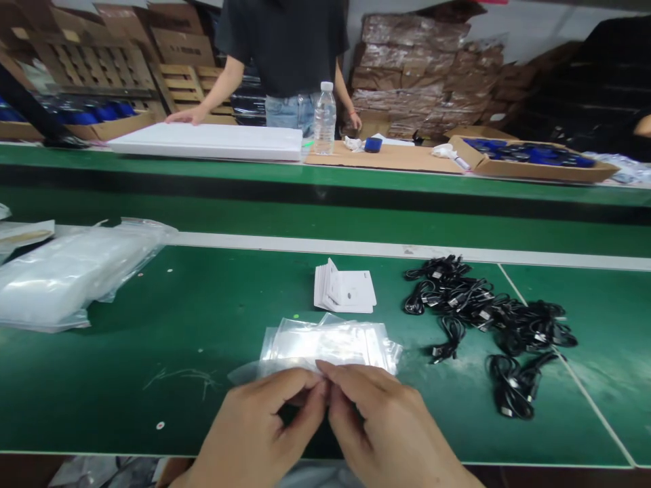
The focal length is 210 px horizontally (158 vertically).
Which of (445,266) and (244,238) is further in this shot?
(244,238)

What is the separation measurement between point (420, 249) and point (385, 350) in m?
0.238

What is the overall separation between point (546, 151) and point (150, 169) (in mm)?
1348

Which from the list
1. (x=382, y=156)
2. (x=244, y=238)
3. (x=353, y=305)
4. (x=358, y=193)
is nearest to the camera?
(x=353, y=305)

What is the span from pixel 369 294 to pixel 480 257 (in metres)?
0.236

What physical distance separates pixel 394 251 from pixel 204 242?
0.349 metres

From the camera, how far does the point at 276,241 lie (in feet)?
1.290

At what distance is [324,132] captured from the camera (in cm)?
62.9

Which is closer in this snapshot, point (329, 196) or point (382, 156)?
point (329, 196)

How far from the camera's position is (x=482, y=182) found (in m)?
0.649

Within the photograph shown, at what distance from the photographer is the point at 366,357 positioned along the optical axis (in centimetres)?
25.0

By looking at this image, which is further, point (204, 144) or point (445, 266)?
point (204, 144)

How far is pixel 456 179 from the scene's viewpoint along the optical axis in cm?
64.9

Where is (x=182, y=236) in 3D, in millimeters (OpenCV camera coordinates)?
(-261, -19, 399)

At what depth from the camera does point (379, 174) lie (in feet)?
2.129

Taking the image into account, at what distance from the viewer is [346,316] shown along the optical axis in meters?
0.294

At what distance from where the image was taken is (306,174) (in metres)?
0.640

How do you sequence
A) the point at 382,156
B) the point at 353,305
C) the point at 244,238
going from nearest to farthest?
the point at 353,305
the point at 244,238
the point at 382,156

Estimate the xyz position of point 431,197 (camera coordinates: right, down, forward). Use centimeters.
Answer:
(31.8, -18.6, 62.3)

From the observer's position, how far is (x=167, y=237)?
15.13 inches

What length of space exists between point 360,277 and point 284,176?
0.481m

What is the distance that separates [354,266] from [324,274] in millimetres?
80

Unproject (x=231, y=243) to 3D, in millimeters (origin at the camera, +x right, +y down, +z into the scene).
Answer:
(-169, -1, 391)
